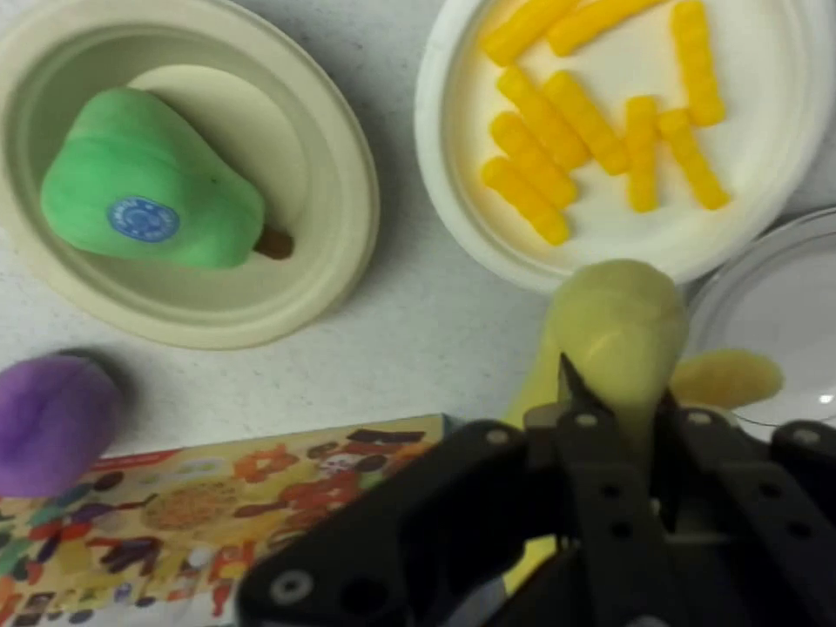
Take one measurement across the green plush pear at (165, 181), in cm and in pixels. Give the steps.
Actual size ≈ 6.0 cm
Edge pixels: (123, 258), (194, 129)
Size in pixels = √((194 − 123)² + (258 − 129)²) = 147 px
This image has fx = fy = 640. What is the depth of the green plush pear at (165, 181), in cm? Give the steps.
Distance from the camera = focal length × actual size / size in pixels = 640 × 6.0 / 147 = 26.1 cm
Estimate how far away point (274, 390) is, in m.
0.363
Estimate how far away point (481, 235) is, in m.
0.297
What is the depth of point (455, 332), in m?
0.347
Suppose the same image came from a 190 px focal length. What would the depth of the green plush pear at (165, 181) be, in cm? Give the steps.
Distance from the camera = focal length × actual size / size in pixels = 190 × 6.0 / 147 = 7.8 cm
